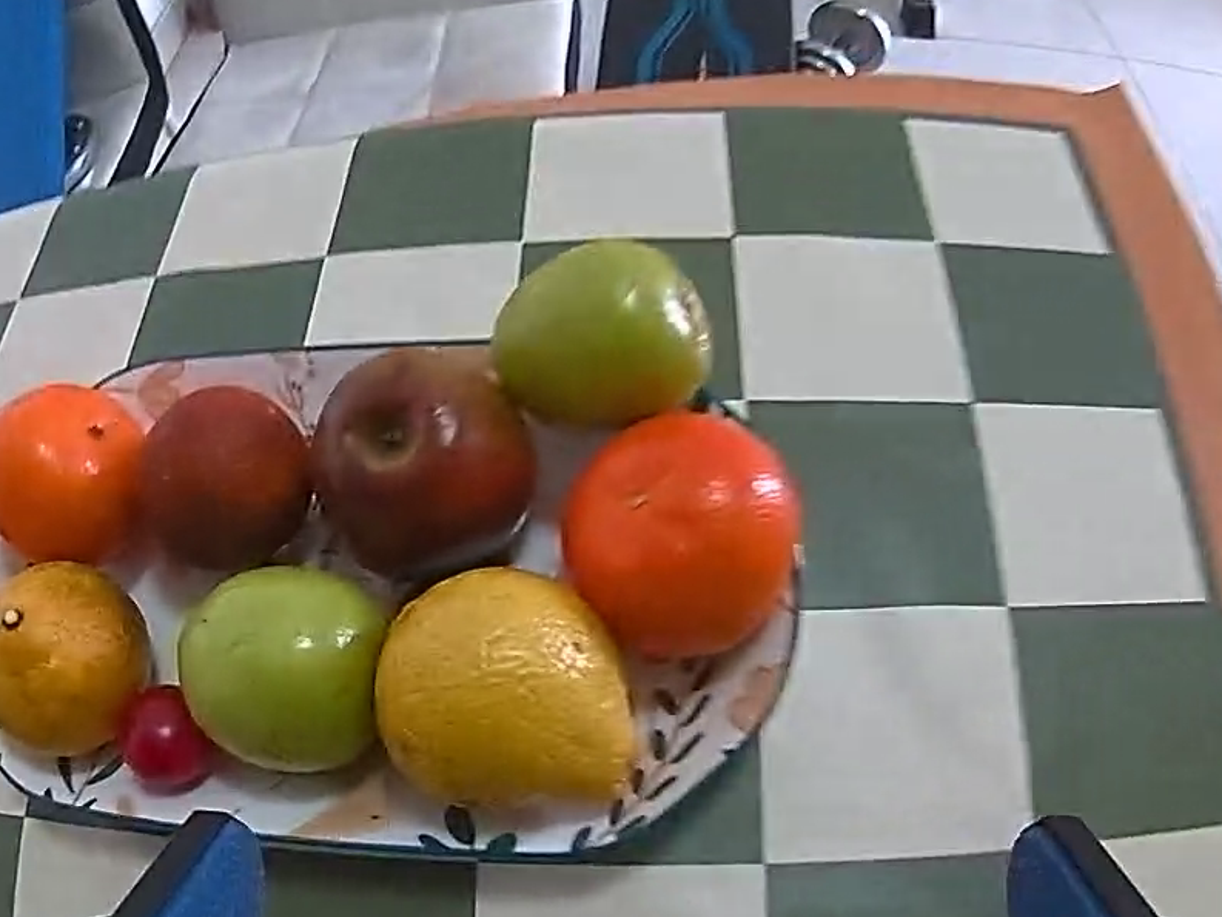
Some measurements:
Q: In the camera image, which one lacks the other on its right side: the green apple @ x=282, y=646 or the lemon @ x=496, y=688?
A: the lemon
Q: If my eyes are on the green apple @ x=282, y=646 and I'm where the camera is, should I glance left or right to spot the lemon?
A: right
